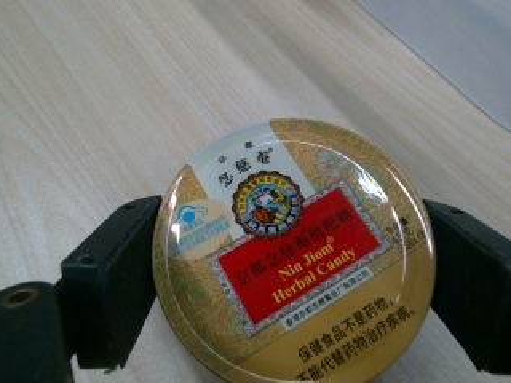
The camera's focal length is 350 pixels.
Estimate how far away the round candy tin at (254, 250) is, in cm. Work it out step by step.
True size ≈ 5.8 cm
Endpoints: (154, 250), (433, 250)
Size in the image = 433 - 154 = 279 px
Distance from the camera = focal length * true size / size in the image = 350 * 5.8 / 279 = 7.3 cm
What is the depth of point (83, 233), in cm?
12.9
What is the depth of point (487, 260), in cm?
6.7
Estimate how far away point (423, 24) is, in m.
0.160
